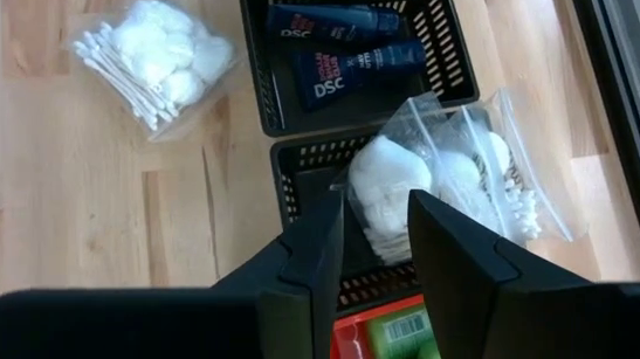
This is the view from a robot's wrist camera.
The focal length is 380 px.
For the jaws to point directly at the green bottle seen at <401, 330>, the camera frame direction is down.
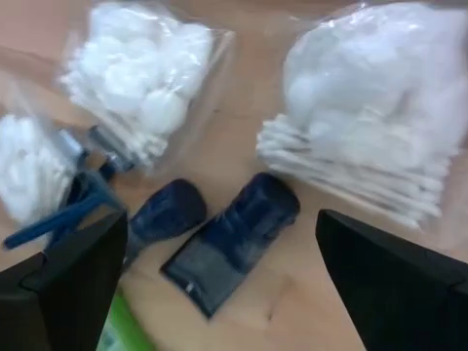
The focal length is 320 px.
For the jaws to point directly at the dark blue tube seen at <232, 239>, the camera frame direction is down.
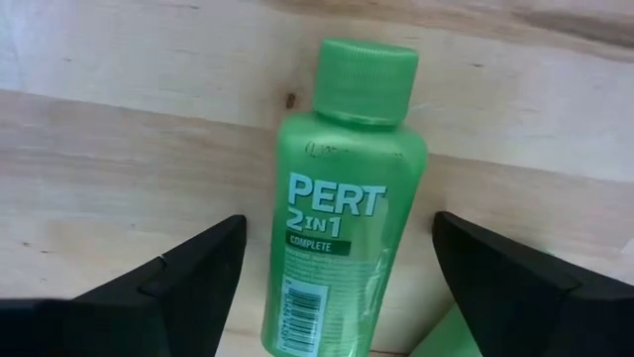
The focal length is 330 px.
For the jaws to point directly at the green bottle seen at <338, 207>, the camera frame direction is up.
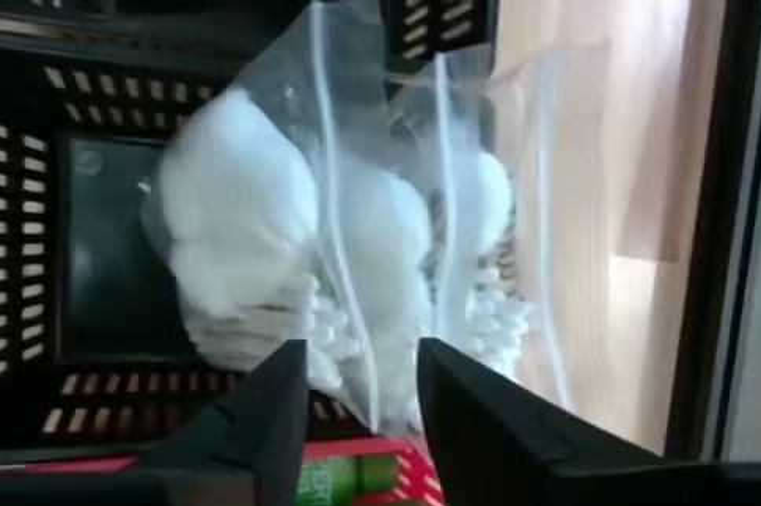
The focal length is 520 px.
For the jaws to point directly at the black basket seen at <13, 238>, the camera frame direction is up.
